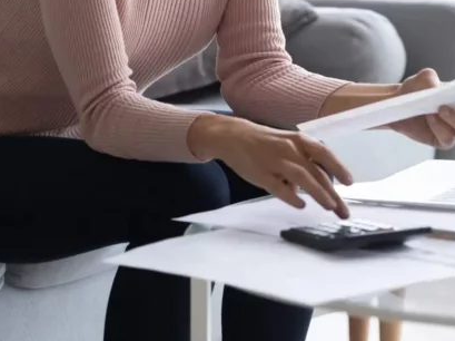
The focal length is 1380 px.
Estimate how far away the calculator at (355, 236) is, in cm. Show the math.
Edge pixels: (282, 238), (431, 232)
Actual span ~ 11.4 cm
Span in pixels = sqrt((431 - 282)**2 + (238 - 232)**2) = 149 px
Distance = focal length * actual span / span in pixels = 1380 * 11.4 / 149 = 105.6 cm
